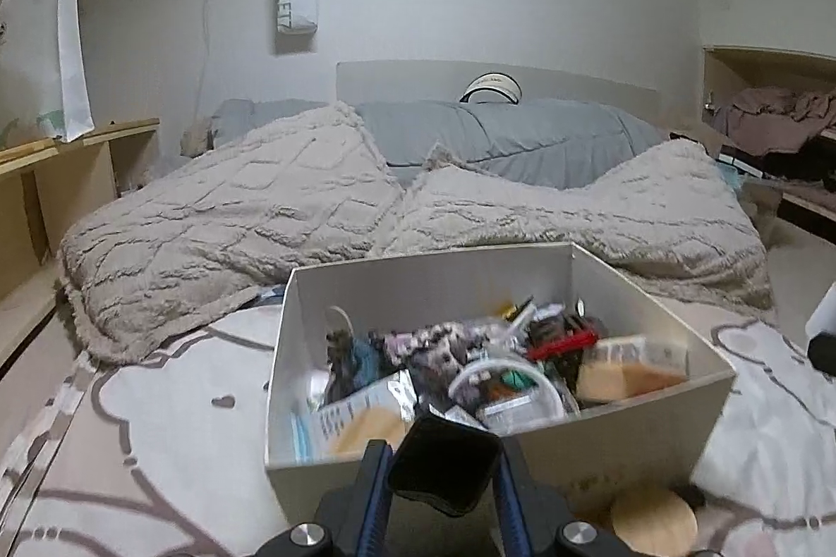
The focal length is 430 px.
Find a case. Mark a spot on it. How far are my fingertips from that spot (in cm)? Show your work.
Where the fingertips would meet: pixel (438, 455), depth ≈ 13.1 cm
Case: pixel (443, 464), depth ≈ 11.2 cm
Ahead = object depth - fingertip depth = 11.2 - 13.1 = -1.9 cm
Right of the fingertips ≈ 0.1 cm
Down from the fingertips ≈ -0.2 cm
Total distance = √(ahead² + right² + down²) = √((-1.9)² + 0.1² + (-0.2)²) = 1.9 cm
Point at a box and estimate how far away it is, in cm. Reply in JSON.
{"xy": [584, 436], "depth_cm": 22.8}
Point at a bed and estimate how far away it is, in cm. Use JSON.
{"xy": [125, 422], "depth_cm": 33.2}
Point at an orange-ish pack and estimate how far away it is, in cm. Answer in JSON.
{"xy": [633, 366], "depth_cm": 29.1}
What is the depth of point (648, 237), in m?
0.61
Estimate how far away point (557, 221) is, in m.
0.66
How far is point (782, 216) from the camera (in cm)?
118.1
